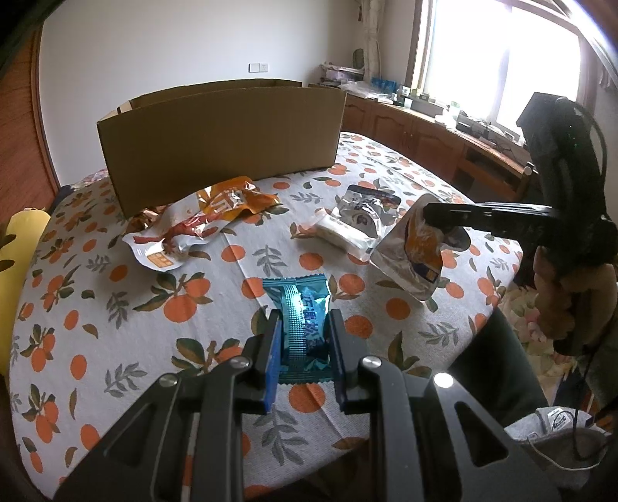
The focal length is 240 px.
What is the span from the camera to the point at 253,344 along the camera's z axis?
88mm

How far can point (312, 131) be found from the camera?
283 mm

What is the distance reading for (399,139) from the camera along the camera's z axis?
1.392 m

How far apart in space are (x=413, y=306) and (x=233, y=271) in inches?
5.78

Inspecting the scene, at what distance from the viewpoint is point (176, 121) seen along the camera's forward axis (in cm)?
18.3

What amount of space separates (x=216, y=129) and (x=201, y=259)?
14.1 cm

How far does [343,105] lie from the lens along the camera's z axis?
0.273 m

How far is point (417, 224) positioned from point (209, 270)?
180mm

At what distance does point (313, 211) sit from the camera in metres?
0.255

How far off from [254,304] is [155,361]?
8.3 cm

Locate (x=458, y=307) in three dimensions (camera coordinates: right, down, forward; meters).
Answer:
(0.134, 0.045, 0.176)

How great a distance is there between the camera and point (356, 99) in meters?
1.552

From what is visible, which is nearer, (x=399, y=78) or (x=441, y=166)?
(x=441, y=166)

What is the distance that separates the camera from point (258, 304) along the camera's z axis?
0.540 ft

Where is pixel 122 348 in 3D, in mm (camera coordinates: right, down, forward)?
(-130, 65, 120)

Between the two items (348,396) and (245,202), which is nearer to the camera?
(348,396)

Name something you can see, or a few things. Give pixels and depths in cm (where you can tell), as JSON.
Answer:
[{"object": "orange-print tablecloth", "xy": [97, 309]}, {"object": "open cardboard box", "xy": [224, 139], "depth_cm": 22.9}, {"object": "orange-and-white wrapper", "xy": [201, 228], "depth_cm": 20.0}, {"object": "crumpled silver-and-blue packet", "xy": [365, 206], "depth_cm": 23.4}, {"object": "silver-and-orange pouch", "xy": [415, 255], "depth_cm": 18.9}, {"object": "teal snack packet", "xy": [303, 314], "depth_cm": 11.0}]

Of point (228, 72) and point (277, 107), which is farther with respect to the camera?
point (228, 72)
